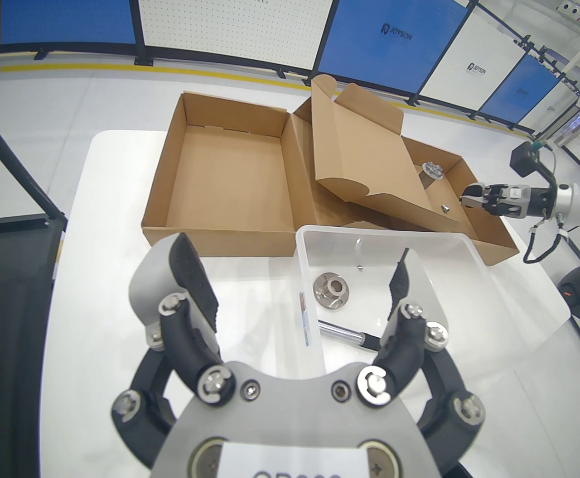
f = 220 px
Query: From the camera, how far is the metal rod at pixel <344, 336>? Reply in plain English.
Result: From where the picture was taken, the metal rod at pixel <344, 336> is about 0.297 m away.
Query: How much is the distance from the flanged hub at pixel <332, 289> to the point at <414, 58>? Reply in plain English.
Result: The flanged hub at pixel <332, 289> and the point at <414, 58> are 2.754 m apart.
Query: What depth does the camera see the flanged hub at pixel <332, 289> at? Reply in plain English.
Result: The distance from the camera to the flanged hub at pixel <332, 289> comes out to 0.333 m.
Query: I'm trying to figure out if the point at <254, 54> or the tiny screw at pixel <445, 208> is closer to the camera. Which? Reply in plain English.
Result: The point at <254, 54> and the tiny screw at pixel <445, 208> differ in depth, and the closer of them is the tiny screw at pixel <445, 208>.
Query: Which lies at a shorter distance from the camera: the point at <245, 276> or the point at <467, 183>? Reply in plain English.
Result: Measured from the camera, the closer of the point at <245, 276> and the point at <467, 183> is the point at <245, 276>.
Query: depth from camera for the point at <191, 319>
Reply in plain English.
Result: The point at <191, 319> has a depth from the camera of 0.082 m.
Query: Which of the point at <471, 116> and the point at <164, 303> is at the front, depth-wise? Reply in plain English.
Result: When the point at <471, 116> and the point at <164, 303> are compared by distance to the camera, the closer is the point at <164, 303>.
